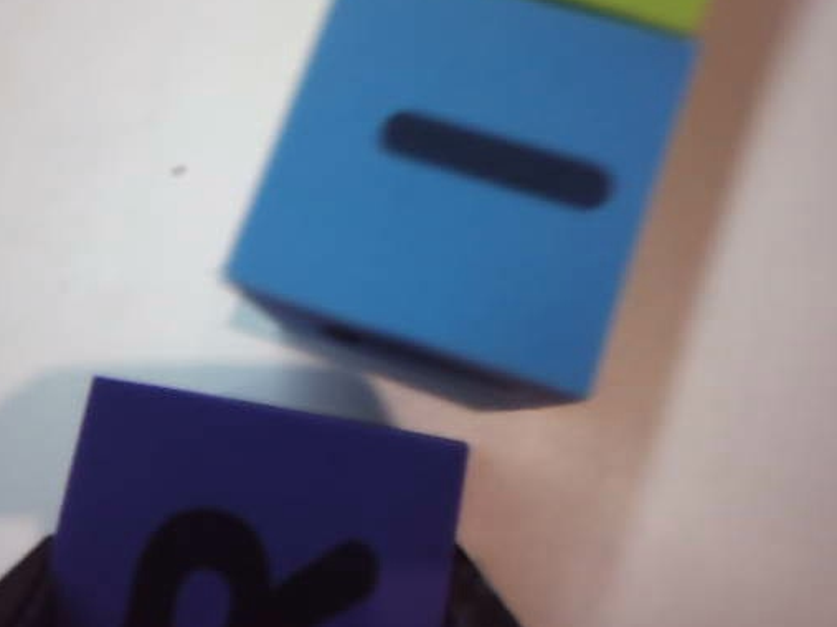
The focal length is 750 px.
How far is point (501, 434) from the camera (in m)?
0.14
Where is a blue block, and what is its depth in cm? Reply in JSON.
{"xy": [449, 208], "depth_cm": 10.0}
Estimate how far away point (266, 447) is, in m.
0.09
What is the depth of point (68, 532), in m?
0.09
